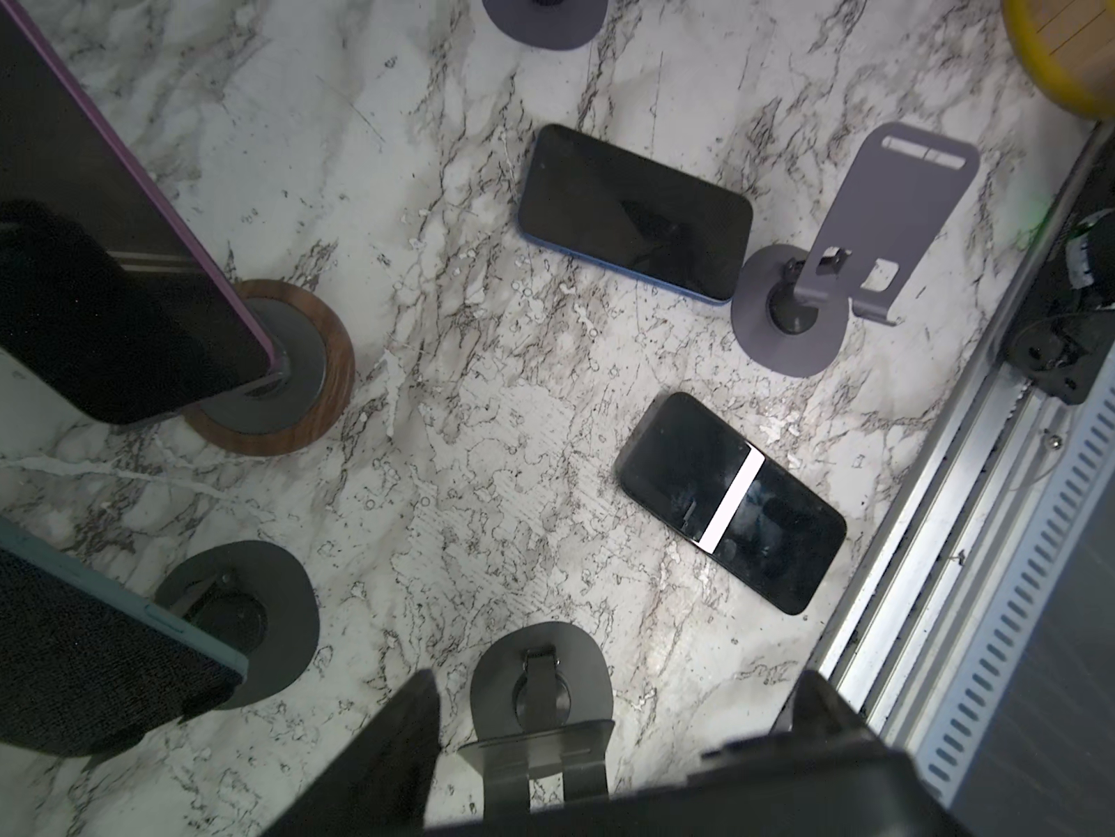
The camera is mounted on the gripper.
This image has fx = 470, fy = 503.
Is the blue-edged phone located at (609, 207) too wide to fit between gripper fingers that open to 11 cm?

no

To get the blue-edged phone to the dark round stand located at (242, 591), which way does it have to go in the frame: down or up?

down

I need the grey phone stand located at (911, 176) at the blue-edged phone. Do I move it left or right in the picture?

left

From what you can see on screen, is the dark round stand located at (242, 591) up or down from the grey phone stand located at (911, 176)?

down

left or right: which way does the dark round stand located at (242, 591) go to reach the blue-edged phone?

right

